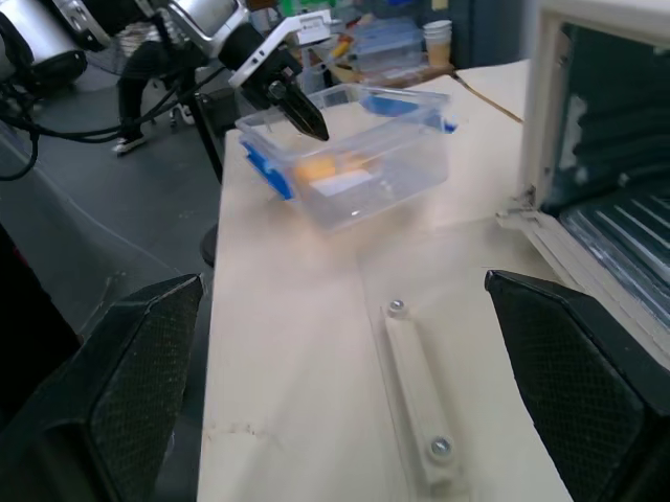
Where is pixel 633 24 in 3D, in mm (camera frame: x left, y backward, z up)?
(-140, -187, 103)

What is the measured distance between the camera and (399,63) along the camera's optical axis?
3.877 feet

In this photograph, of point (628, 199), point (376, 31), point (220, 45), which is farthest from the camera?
point (376, 31)

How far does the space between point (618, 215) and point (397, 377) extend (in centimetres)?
20.3

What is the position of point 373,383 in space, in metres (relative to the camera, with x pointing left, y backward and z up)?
(-0.030, -0.267, -0.087)

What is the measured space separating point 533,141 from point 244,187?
335mm

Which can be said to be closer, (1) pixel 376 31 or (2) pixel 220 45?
(2) pixel 220 45

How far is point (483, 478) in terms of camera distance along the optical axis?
0.687 ft

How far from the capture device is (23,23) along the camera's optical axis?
0.327m

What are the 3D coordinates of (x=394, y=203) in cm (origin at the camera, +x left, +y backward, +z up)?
(-6.2, -38.7, 4.3)

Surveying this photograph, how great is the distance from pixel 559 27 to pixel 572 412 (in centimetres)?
25.9

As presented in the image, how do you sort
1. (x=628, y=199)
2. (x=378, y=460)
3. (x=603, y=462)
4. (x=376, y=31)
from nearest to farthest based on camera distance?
(x=603, y=462) < (x=378, y=460) < (x=628, y=199) < (x=376, y=31)

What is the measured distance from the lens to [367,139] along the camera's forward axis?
1.114 feet

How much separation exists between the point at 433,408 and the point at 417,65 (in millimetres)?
1114

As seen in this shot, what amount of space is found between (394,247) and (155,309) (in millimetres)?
315

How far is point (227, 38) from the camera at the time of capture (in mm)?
390

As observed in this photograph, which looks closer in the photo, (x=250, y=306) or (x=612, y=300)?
(x=612, y=300)

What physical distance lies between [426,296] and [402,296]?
0.018 meters

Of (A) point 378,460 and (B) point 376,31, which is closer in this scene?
(A) point 378,460

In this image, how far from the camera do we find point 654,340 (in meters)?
0.218

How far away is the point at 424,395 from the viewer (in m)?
0.244

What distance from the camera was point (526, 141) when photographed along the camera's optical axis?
303 millimetres

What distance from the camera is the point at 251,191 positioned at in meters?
0.504
